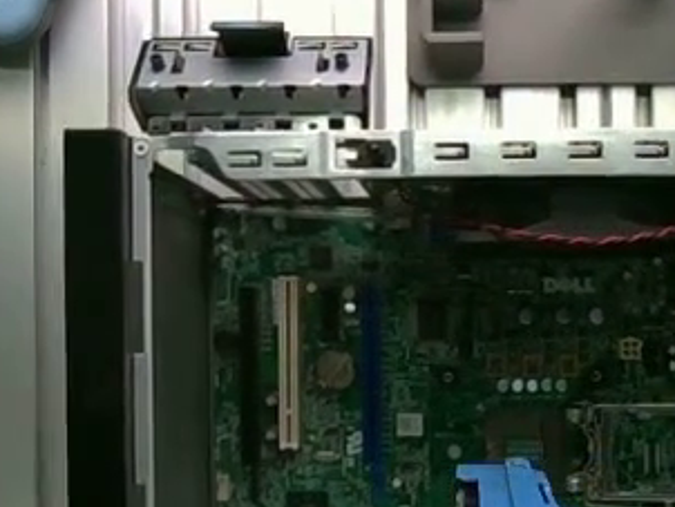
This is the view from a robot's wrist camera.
1. For this photo, is pixel 139,70 or pixel 347,228 closer to the camera?
pixel 139,70
2. For this photo, is pixel 79,452 or pixel 597,1 closer to the camera?
pixel 79,452
3. For this photo, is pixel 282,463 or pixel 119,371 closer to the camera?
pixel 119,371
4. In this picture, how far from the camera is pixel 269,412?
44.5 cm
5. Tell me how far it is between pixel 139,70 and pixel 269,412.
17.8 cm
6. If I drew a straight line from pixel 79,452 to pixel 282,463, how long would it be?
16.0 cm
